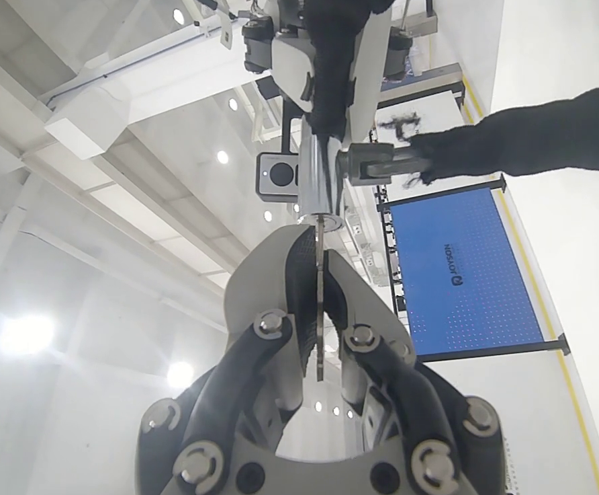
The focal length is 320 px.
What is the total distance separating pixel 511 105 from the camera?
0.528 metres

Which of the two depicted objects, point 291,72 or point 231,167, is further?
point 231,167

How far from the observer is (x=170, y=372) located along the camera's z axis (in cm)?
481.3

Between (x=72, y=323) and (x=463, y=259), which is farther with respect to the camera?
(x=72, y=323)

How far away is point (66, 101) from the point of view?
4.591 m

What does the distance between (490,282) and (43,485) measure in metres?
4.820

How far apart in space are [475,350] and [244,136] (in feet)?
18.571

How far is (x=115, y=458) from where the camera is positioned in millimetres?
3820

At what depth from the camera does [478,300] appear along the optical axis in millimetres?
2428

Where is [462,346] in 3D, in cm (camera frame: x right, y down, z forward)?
(122.2, 74.4, 231.8)

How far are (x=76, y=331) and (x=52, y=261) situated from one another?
979 mm

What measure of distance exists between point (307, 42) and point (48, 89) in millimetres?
6068

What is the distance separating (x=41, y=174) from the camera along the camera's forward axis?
15.071ft

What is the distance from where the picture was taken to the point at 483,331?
90.90 inches

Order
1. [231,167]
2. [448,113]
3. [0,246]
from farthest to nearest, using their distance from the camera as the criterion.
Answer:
[231,167]
[0,246]
[448,113]

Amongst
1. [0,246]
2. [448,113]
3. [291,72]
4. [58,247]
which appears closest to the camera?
[291,72]

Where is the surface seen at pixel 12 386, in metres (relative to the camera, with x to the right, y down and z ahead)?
(-3.081, 1.478, 3.377)

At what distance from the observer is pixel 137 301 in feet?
16.052

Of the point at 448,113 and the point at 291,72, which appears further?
the point at 448,113

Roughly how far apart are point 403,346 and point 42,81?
606.6 cm

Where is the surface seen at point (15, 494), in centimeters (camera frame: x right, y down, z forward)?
(-286.3, 246.0, 302.0)

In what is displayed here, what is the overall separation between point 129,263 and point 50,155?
1855 millimetres

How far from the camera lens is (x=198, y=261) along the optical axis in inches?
231.07
